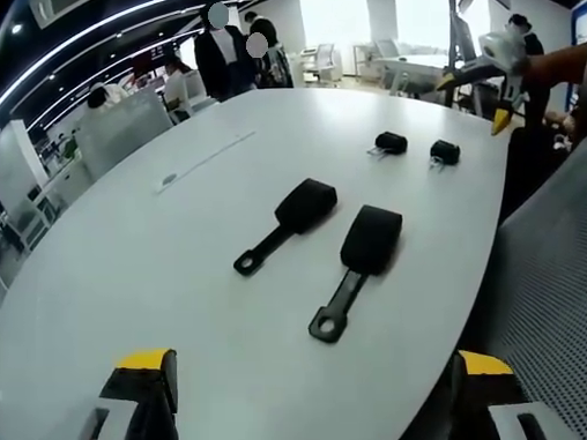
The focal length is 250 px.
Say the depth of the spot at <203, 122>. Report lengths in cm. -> 75.1
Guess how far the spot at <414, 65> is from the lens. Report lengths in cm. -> 164.8
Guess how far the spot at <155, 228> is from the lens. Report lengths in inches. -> 14.6
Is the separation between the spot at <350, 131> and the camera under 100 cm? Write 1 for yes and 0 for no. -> 1
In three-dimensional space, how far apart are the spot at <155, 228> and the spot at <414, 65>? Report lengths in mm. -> 2271
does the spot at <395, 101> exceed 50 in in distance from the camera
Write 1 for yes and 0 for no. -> 0
